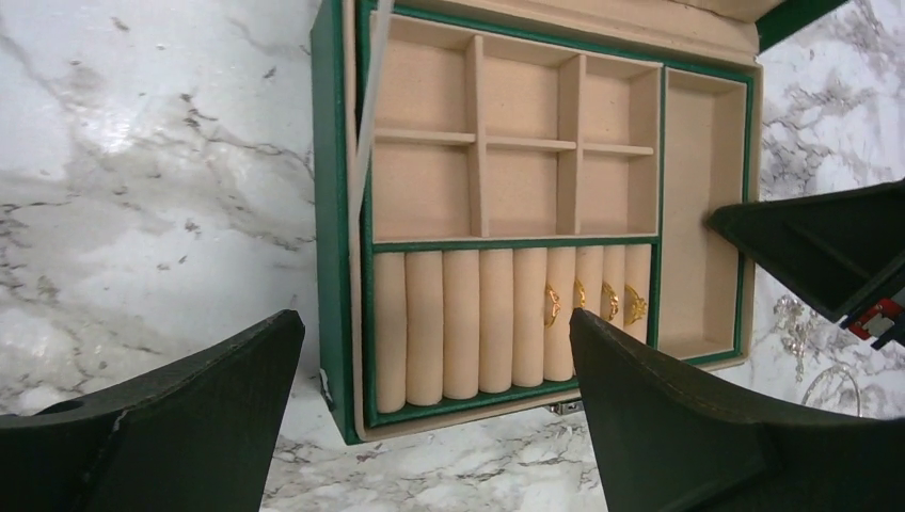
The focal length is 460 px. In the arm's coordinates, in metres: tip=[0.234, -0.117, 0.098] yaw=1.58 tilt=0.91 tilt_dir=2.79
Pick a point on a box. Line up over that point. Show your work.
Box: at (567, 128)
Going straight down, the gripper lands at: (403, 307)
Offset right in the picture ≈ 0.081 m
Offset up in the picture ≈ 0.077 m
Picture right, in the arm's axes = (cos(yaw), sin(yaw)) = (cos(1.58), sin(1.58)) = (-0.009, 1.000)
Picture up, in the arm's axes = (-sin(yaw), cos(yaw)) = (-1.000, -0.009)
Move = offset right × picture right + offset up × picture up = 0.081 × (-0.009, 1.000) + 0.077 × (-1.000, -0.009) = (-0.078, 0.080) m
New position = tip + move = (0.234, -0.117) + (-0.078, 0.080) = (0.156, -0.037) m
Distance to move = √((-0.078)² + 0.080²) = 0.112 m
Already lined up (within 0.02 m)? 0.112 ≥ 0.02, so no
